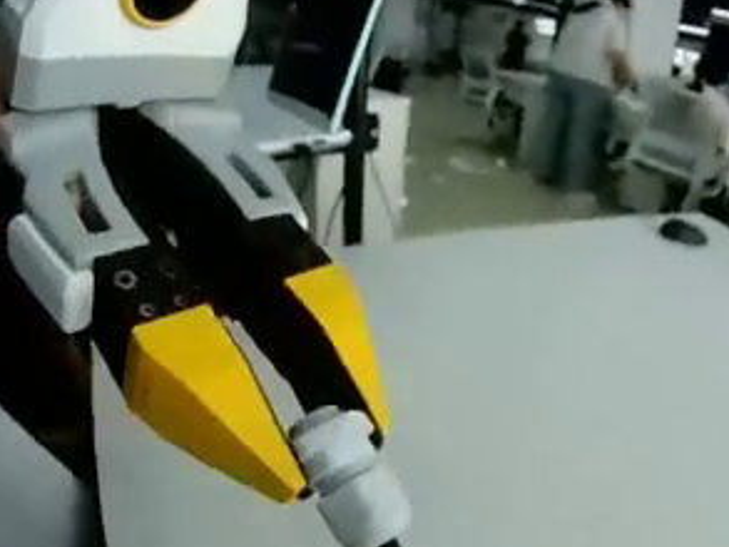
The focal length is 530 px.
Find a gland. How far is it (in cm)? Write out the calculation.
Pixel: (344, 468)
Edges: (316, 414), (382, 542)
Size in the image = √((382 − 316)² + (542 − 414)²) = 144 px
Real size ≈ 3.1 cm
Depth = focal length × real size / size in the image = 530 × 3.1 / 144 = 11.4 cm
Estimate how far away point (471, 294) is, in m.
0.599
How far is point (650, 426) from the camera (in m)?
0.430
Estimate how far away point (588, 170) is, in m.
3.279
